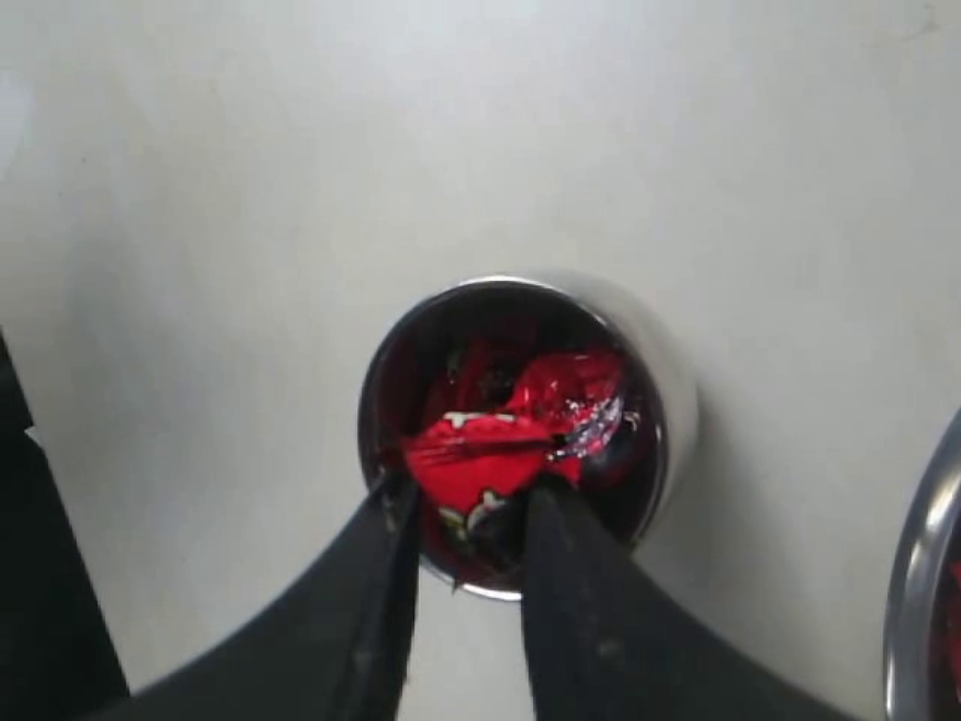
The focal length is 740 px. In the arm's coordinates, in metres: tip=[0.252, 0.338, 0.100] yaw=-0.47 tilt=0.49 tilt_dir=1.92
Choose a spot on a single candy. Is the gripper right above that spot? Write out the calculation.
Single candy: at (481, 449)
Where the gripper would land: (475, 525)
Error right in the picture: about 0.001 m
Error up in the picture: about 0.012 m
Picture right, in the arm's axes = (cos(yaw), sin(yaw)) = (cos(-0.47), sin(-0.47)) = (0.892, -0.453)
Picture up, in the arm's axes = (-sin(yaw), cos(yaw)) = (0.453, 0.892)
Move = error right * picture right + error up * picture up = 0.001 * (0.892, -0.453) + 0.012 * (0.453, 0.892) = (0.006, 0.010) m
Goal = tip + move = (0.252, 0.338) + (0.006, 0.010) = (0.258, 0.348) m
Length of the move = sqrt(0.006^2 + 0.010^2) = 0.012 m
Lined up (within 0.02 m)? 0.012 < 0.02, so yes
